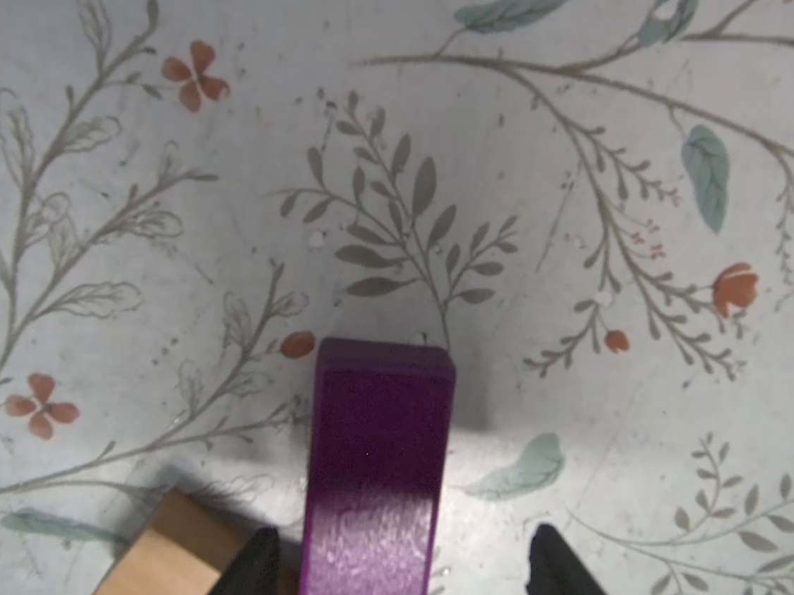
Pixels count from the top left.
Prompt: Would pushing the purple block at (373, 482) away from the tan block at (177, 564) send it rightward in this image?
Response: yes

Prompt: On a mirror-reversed display of this view, which side of the purple block at (373, 482) would the tan block at (177, 564) show up on, left or right?
Response: right

